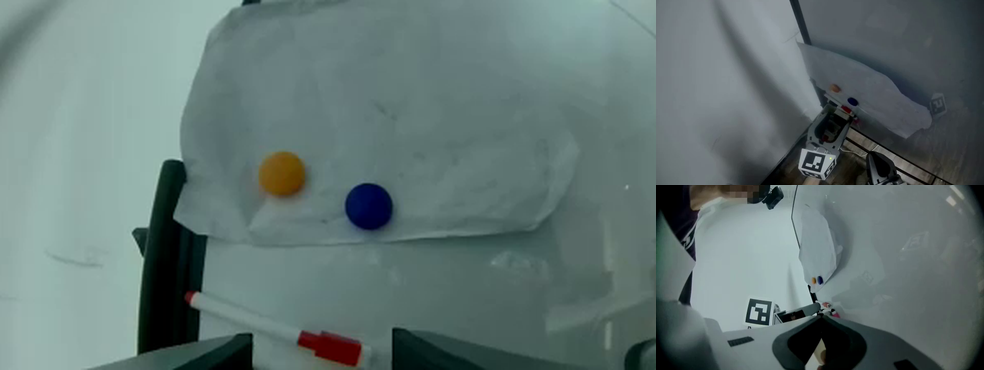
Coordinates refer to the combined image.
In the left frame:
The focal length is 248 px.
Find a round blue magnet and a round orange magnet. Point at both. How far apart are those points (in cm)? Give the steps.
Round blue magnet: pixel (369, 205), depth ≈ 14.8 cm
Round orange magnet: pixel (281, 174), depth ≈ 15.7 cm
Difference in the image plane ≈ 5.9 cm
Depth difference = 15.7 − 14.8 = 0.9 cm
Total distance = √(difference in the image plane² + depth difference²) = √(5.9² + 0.9²) = 6.0 cm
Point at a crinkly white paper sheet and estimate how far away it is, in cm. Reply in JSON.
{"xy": [412, 103], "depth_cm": 16.5}
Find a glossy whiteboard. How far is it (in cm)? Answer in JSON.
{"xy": [524, 276], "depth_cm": 14.3}
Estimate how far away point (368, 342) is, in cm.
13.8
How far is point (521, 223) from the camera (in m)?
0.14
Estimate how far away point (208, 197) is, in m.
0.15
